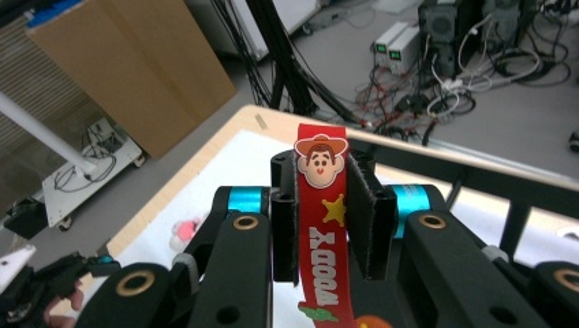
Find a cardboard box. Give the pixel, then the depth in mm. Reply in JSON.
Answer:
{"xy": [129, 62], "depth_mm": 1576}

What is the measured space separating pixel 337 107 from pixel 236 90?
0.935 metres

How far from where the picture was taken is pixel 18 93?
1.928 metres

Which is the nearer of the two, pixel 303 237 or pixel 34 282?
pixel 303 237

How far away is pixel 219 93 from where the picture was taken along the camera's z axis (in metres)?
2.000

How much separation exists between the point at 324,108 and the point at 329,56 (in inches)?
21.48

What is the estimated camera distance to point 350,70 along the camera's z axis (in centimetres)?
177.0

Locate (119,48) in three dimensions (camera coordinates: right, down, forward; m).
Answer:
(-0.879, -0.595, 1.526)

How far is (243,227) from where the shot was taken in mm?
68

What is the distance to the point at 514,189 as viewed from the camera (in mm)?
167

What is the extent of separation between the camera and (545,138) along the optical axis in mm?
1029

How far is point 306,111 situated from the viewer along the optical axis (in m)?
1.565

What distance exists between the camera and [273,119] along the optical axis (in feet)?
2.128

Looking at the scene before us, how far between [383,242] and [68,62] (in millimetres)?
1791

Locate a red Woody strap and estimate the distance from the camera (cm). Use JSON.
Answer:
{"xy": [318, 226], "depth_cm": 8.7}

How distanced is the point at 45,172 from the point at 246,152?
2.287 metres

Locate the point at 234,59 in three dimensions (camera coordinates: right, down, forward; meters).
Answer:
(-0.440, -0.832, 2.370)

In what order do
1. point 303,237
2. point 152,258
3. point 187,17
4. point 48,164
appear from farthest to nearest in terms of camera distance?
point 48,164
point 187,17
point 152,258
point 303,237

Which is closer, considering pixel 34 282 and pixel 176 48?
pixel 34 282
